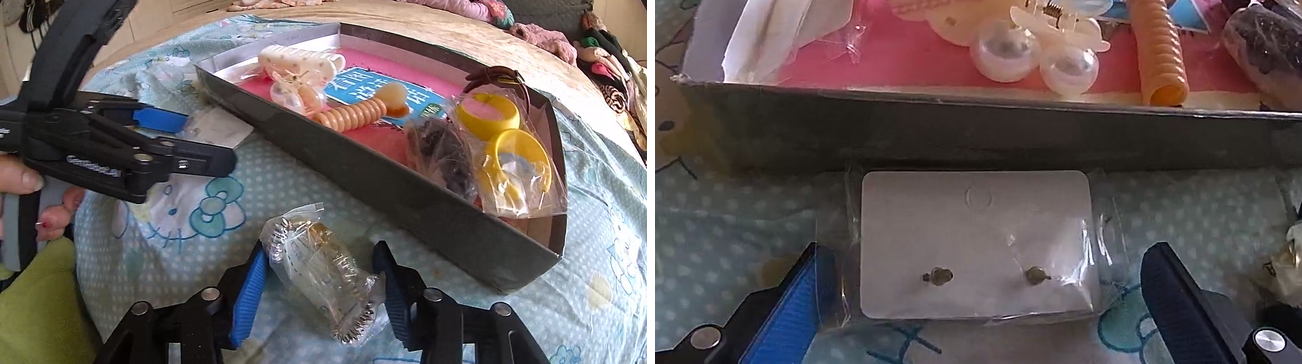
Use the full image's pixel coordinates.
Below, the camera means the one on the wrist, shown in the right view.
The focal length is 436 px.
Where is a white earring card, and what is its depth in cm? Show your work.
Pixel: (976, 253)
Opposite edges: (979, 172), (980, 319)
Size in the image = √((980 − 979)² + (319 − 172)²) = 147 px
Real size ≈ 3.9 cm
Depth = focal length × real size ÷ size in the image = 436 × 3.9 ÷ 147 = 11.6 cm
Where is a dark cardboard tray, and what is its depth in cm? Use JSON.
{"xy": [986, 136], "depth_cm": 10.8}
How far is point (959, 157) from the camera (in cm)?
11.7
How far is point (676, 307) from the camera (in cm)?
9.1
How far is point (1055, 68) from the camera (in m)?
0.14
